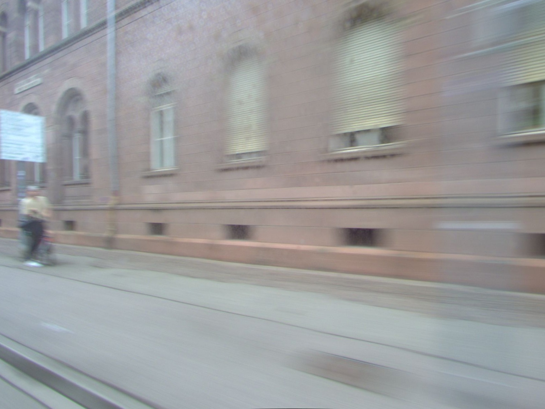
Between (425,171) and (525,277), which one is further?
(425,171)

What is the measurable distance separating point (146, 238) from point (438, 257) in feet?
26.3

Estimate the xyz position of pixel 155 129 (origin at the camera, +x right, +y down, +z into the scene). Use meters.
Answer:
(-3.63, -2.25, 10.73)

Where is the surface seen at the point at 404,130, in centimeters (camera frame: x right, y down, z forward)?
(244, -131, 605)

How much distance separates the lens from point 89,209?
1217 cm

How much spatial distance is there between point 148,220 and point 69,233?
15.4 ft

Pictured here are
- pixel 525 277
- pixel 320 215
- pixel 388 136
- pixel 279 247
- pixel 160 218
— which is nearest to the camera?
pixel 525 277

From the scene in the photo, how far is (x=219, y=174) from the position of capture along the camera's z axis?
871 cm

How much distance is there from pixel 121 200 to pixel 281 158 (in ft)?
21.0

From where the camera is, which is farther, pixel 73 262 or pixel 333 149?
pixel 73 262

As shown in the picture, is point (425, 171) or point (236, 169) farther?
point (236, 169)

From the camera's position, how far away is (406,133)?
19.8 ft

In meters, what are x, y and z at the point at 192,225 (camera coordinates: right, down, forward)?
(-2.14, 0.53, 9.11)

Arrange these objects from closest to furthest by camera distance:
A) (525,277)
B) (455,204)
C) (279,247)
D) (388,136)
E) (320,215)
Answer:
(525,277) < (455,204) < (320,215) < (279,247) < (388,136)

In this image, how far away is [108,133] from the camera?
38.3ft

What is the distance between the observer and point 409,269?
575 cm

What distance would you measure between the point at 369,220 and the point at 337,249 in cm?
87

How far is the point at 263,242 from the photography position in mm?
7726

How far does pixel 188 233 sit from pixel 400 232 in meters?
5.64

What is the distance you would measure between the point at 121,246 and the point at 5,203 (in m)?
10.2

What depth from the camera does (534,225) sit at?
15.7 feet

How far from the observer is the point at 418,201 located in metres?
5.82

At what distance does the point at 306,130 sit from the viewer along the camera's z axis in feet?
23.6
